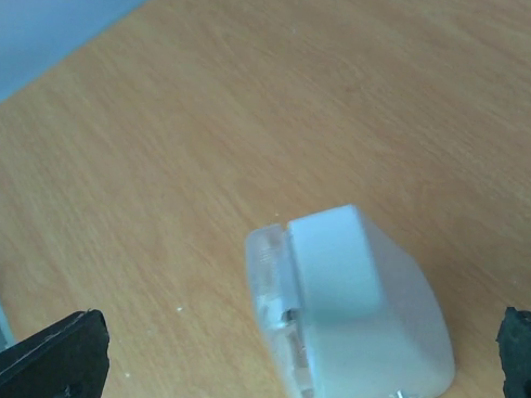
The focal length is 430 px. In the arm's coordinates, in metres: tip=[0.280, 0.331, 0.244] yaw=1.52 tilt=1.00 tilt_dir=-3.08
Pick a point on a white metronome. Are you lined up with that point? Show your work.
White metronome: at (351, 321)
Going straight down, the gripper lands at: (339, 378)
Gap right in the picture ≈ 0.008 m
Gap up in the picture ≈ 0.011 m
Picture right, in the arm's axes = (cos(yaw), sin(yaw)) = (cos(1.52), sin(1.52)) = (0.051, 0.999)
Picture up, in the arm's axes = (-sin(yaw), cos(yaw)) = (-0.999, 0.051)
Move = gap right × picture right + gap up × picture up = 0.008 × (0.051, 0.999) + 0.011 × (-0.999, 0.051) = (-0.011, 0.009) m
Target = tip + move = (0.280, 0.331) + (-0.011, 0.009) = (0.269, 0.340) m
Distance to move = √((-0.011)² + 0.009²) = 0.014 m
Lined up (within 0.02 m)? 0.014 < 0.02, so yes
